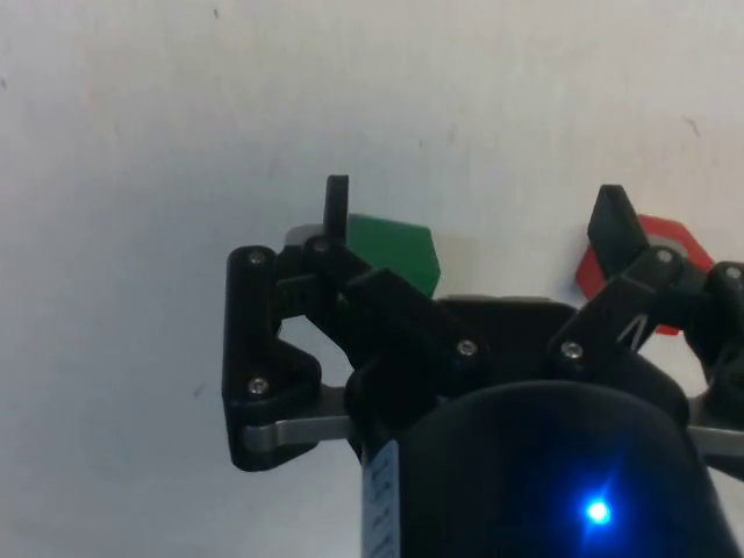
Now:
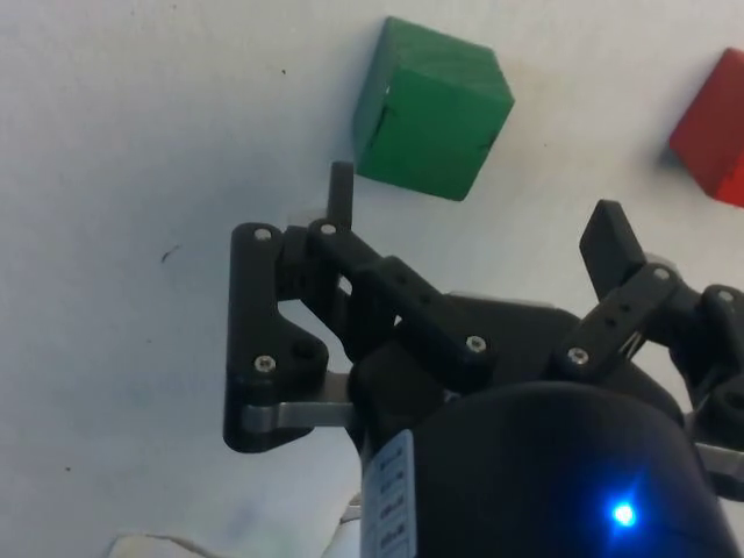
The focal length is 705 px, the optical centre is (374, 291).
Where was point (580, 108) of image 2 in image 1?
[499, 263]
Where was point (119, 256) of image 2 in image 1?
[162, 399]
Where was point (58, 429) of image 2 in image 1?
[119, 540]
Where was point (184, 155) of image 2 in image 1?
[207, 322]
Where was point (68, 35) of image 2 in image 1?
[119, 252]
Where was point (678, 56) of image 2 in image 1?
[565, 222]
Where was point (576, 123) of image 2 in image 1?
[498, 273]
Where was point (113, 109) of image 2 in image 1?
[154, 297]
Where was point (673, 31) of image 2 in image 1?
[557, 206]
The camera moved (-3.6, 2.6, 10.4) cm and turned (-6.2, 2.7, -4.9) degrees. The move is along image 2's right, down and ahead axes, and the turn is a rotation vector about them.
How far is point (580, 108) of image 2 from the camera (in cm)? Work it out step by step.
In image 1: (499, 263)
Lens distortion: small
With the camera's turn undone = (499, 263) rotated by (6.2, -2.7, 4.9) degrees = (471, 196)
Disparity in x = 471 − 580 = -109 px
Pixels from centre = 471 − 374 = 97 px
Depth = (focal length × move right − pixels from centre × move ahead) ÷ disparity = (705 × (-3.6) − 97 × 10.4) ÷ (-109) = (-2538 − 1008.8) ÷ (-109) = -3546.8 ÷ (-109) = 32.5 cm
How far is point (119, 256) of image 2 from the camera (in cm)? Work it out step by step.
In image 1: (162, 399)
Lens distortion: small
With the camera's turn undone = (162, 399) rotated by (6.2, -2.7, 4.9) degrees = (122, 303)
Disparity in y = 303 − 256 = 47 px
Pixels from centre = 303 − 291 = 12 px
Depth = (focal length × move down − pixels from centre × move ahead) ÷ disparity = (705 × 2.6 − 12 × 10.4) ÷ 47 = (1833 − 124.8) ÷ 47 = 1708.2 ÷ 47 = 36.3 cm
